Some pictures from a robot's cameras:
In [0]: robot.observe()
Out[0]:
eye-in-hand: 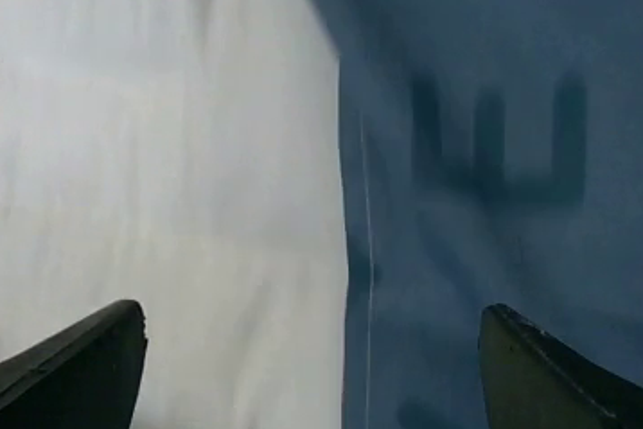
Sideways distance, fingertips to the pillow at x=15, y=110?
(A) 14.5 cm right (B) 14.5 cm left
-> B
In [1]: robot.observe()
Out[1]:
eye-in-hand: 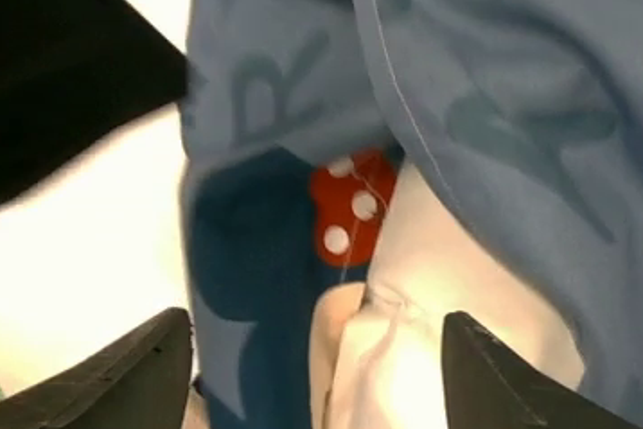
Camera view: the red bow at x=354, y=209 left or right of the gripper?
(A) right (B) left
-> A
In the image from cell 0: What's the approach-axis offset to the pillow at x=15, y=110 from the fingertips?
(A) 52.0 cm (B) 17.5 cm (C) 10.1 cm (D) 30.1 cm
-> B
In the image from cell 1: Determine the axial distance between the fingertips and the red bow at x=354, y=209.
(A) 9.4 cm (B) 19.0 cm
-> A
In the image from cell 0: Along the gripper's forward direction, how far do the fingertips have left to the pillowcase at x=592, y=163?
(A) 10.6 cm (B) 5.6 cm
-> A
